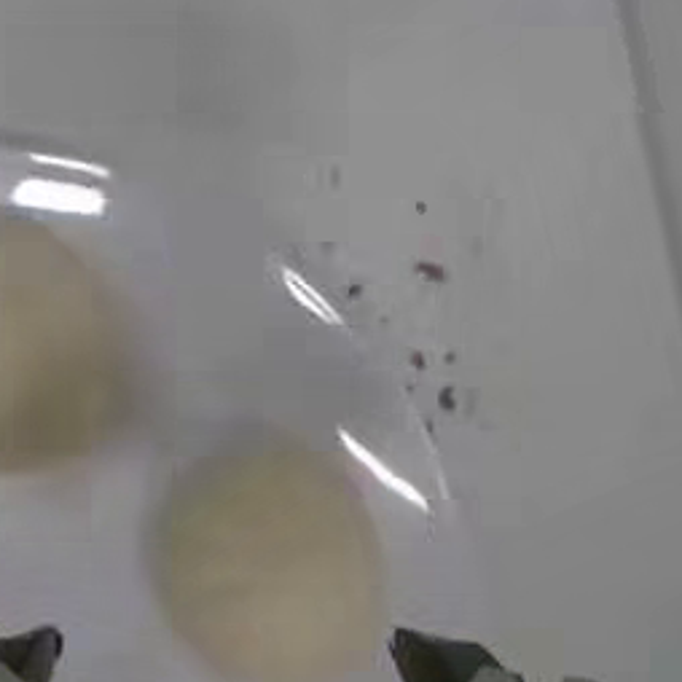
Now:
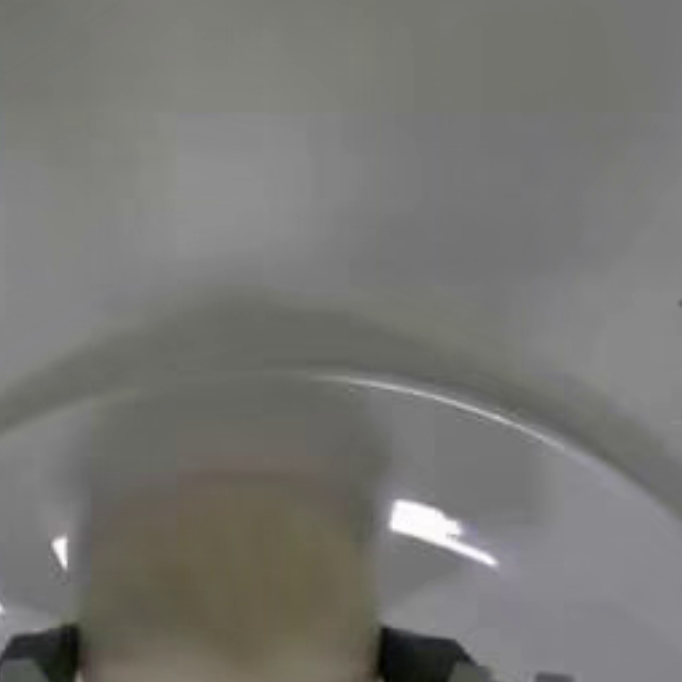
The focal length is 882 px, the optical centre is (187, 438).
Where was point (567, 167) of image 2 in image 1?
[239, 58]
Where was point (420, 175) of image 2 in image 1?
[132, 46]
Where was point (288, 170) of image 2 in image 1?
[31, 27]
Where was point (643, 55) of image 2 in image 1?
out of view
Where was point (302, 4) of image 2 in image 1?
out of view
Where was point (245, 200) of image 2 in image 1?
out of view
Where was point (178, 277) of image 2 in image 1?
out of view
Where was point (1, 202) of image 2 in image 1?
out of view
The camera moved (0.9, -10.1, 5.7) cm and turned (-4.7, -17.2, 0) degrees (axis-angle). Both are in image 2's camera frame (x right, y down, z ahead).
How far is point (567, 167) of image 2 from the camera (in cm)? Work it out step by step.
Same point in image 1: (239, 58)
Lens distortion: small
Corrected for the turn = (239, 58) rotated by (4.7, 17.2, 0) degrees = (527, -61)
Disparity in y = -61 - 167 = -228 px
Pixels from centre = -61 - 438 = -499 px
Depth = (focal length * move down - pixels from centre * move ahead) / disparity = (882 * (-10.1) - (-499) * 5.7) / (-228) = (-8908.2 - (-2844.3)) / (-228) = -6063.9 / (-228) = 26.6 cm
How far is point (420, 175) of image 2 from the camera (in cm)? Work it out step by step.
Same point in image 1: (132, 46)
Lens distortion: small
Corrected for the turn = (132, 46) rotated by (4.7, 17.2, 0) degrees = (404, -57)
Disparity in y = -57 - 175 = -232 px
Pixels from centre = -57 - 438 = -495 px
Depth = (focal length * move down - pixels from centre * move ahead) / disparity = (882 * (-10.1) - (-495) * 5.7) / (-232) = (-8908.2 - (-2821.5)) / (-232) = -6086.7 / (-232) = 26.2 cm
